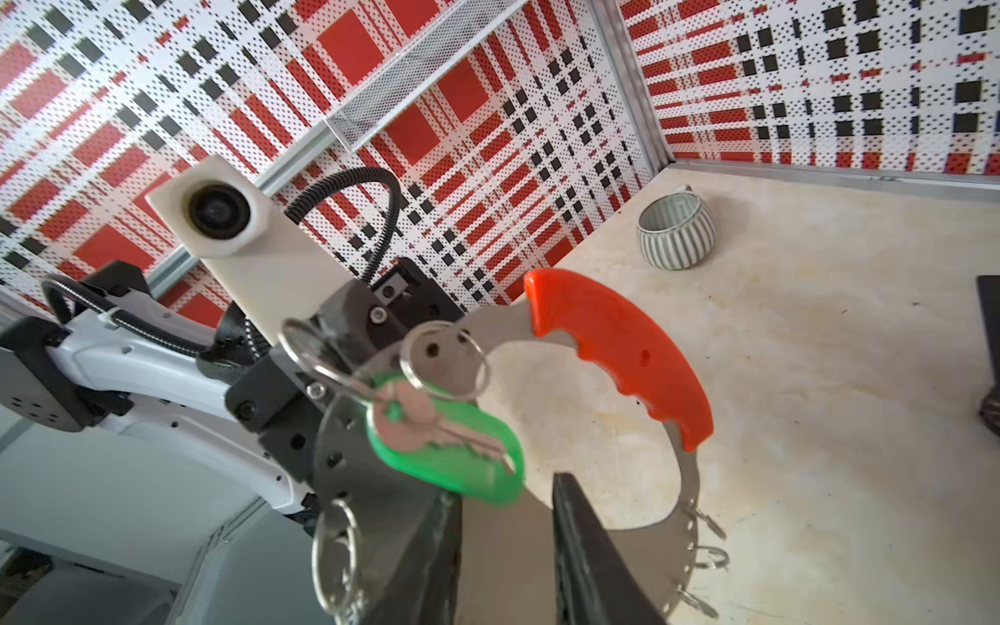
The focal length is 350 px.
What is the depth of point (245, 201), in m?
0.148
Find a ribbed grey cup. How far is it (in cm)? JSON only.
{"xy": [675, 230], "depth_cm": 46.7}
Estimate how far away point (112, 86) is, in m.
0.474
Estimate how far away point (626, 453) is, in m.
0.387
